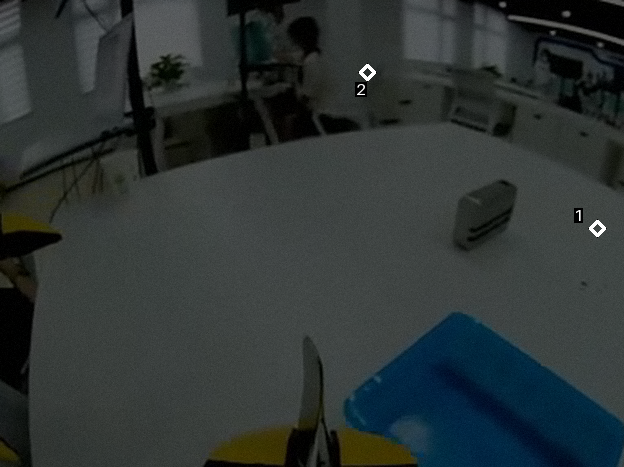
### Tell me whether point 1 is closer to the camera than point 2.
yes

